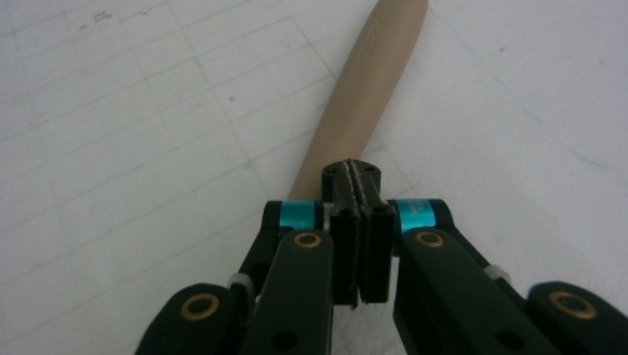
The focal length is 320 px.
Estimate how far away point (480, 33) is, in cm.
14.0
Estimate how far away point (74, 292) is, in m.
0.106
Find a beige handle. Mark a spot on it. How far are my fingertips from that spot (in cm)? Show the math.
Where the fingertips would meet: pixel (339, 195), depth: about 11.2 cm
Beige handle: pixel (372, 71), depth: about 10.0 cm
Ahead = object depth - fingertip depth = 10.0 - 11.2 = -1.2 cm
Right of the fingertips: about 1.0 cm
Down from the fingertips: about -3.9 cm
Distance = sqrt(ahead^2 + right^2 + down^2) = sqrt((-1.2)^2 + 1.0^2 + (-3.9)^2) = 4.2 cm
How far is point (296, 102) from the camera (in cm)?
13.0
